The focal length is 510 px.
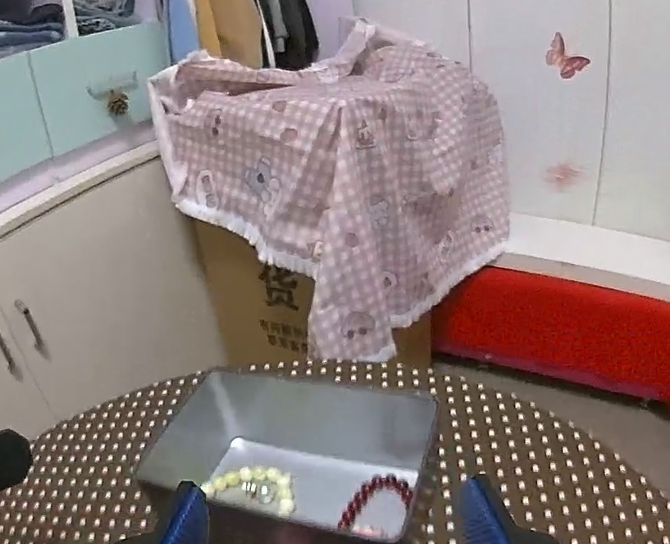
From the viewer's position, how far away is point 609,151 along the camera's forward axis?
4.245ft

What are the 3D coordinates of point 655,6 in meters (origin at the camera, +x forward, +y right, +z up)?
(1.031, 0.842, 0.768)

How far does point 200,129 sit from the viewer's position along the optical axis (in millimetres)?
993

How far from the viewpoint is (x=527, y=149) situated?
1417mm

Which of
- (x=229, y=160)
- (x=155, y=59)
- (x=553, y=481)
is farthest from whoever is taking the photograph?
(x=155, y=59)

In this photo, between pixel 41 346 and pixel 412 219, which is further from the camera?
pixel 412 219

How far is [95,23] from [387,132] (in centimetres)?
71.2

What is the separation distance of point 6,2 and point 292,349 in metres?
1.146

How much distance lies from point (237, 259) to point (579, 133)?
3.323 ft

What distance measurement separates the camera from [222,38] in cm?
115.4

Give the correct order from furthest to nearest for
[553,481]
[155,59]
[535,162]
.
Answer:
[535,162]
[155,59]
[553,481]

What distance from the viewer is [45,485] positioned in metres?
0.310

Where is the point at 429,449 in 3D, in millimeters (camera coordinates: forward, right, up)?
(230, 46, -84)

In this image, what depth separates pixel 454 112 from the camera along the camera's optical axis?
1.154m

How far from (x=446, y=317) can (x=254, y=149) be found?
73.2cm

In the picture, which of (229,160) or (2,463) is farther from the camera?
(229,160)

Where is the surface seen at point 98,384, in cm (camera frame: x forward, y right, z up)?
(97.2, -50.0, -22.2)

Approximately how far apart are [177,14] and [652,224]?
1405mm

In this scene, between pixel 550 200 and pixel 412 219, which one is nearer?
pixel 412 219

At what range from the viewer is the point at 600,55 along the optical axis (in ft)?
3.881

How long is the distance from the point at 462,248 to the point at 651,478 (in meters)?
0.756

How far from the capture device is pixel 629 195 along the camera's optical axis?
1.315m

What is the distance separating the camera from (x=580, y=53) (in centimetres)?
121.2
